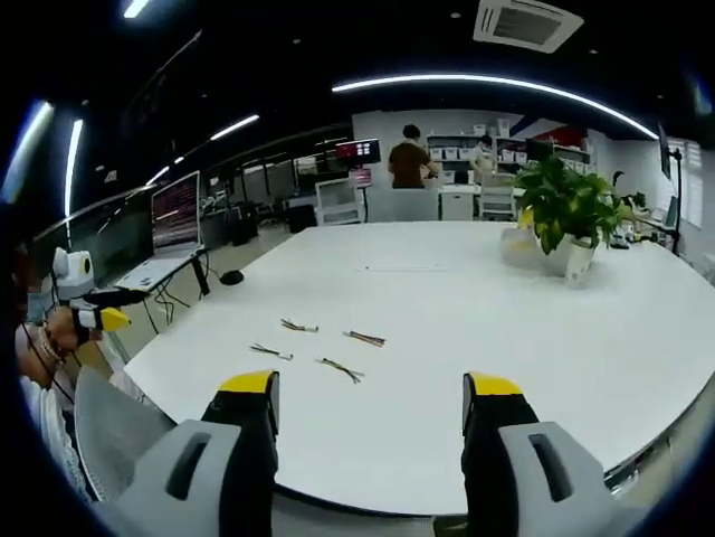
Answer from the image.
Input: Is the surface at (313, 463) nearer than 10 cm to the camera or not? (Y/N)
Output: N
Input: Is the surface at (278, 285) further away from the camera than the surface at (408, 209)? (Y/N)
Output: N
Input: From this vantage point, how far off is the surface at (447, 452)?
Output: The estimated depth of the surface at (447, 452) from the camera is 20.0 cm.
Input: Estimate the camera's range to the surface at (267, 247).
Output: Measured from the camera, the surface at (267, 247) is 391.1 cm away.
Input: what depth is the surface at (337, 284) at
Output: The picture puts the surface at (337, 284) at a depth of 62.4 cm.
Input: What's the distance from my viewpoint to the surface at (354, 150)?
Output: From the lens, the surface at (354, 150) is about 315.4 cm away.
